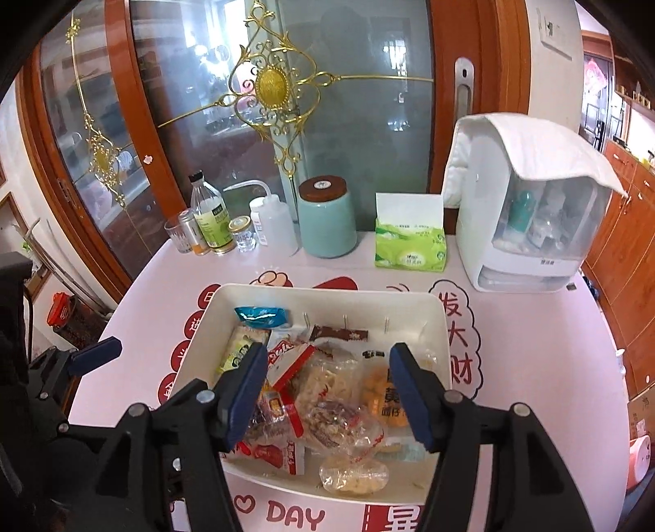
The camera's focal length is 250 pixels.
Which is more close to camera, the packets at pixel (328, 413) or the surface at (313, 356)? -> The packets at pixel (328, 413)
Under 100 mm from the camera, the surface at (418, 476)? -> No
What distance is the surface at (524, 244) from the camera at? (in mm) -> Roughly 294 mm
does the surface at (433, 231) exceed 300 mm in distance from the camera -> Yes
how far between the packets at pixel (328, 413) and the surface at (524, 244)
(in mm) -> Roughly 361 mm
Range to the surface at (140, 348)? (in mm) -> Roughly 381 mm
